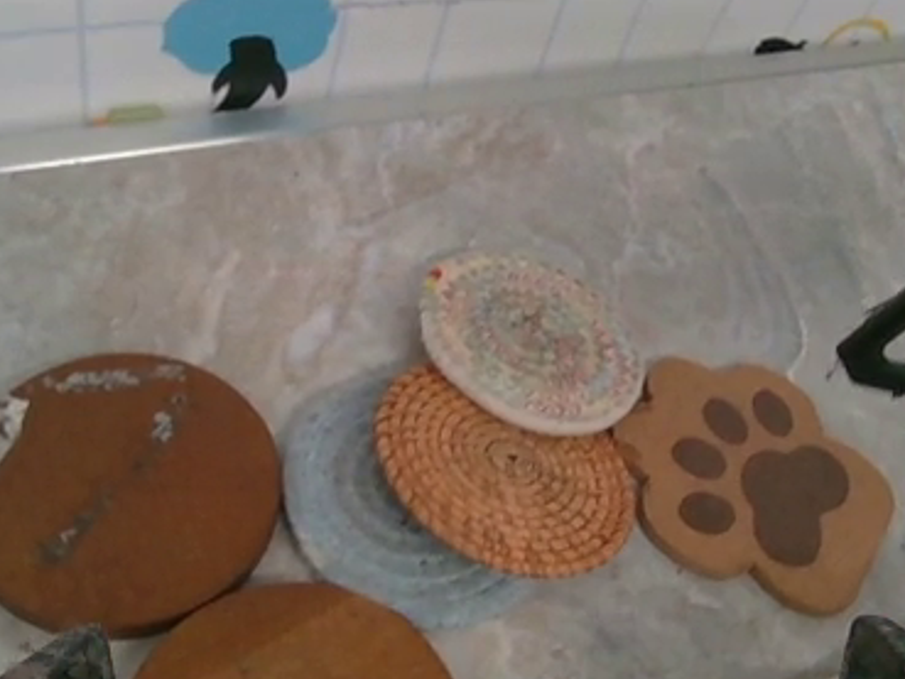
which one's farther from the fingertips, the paw coaster near column 751, row 491 or the grey-blue coaster near column 359, row 535?
Answer: the paw coaster
with the round wooden coaster near column 118, row 479 stationary, does the gripper need to move left to line up with it? Return a boolean.
Answer: true
Compared with the orange woven coaster near column 528, row 503, which side is the round wooden coaster near column 118, row 479 on in the image, left or right?
Answer: left
